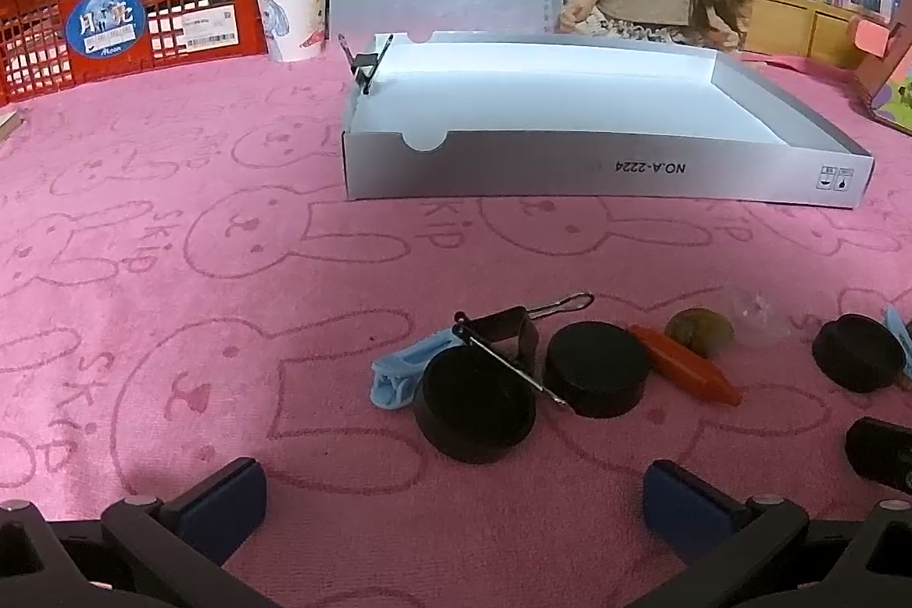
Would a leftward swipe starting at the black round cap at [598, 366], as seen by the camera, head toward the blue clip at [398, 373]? Yes.
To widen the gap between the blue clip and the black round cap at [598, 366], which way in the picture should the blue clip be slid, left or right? Left.
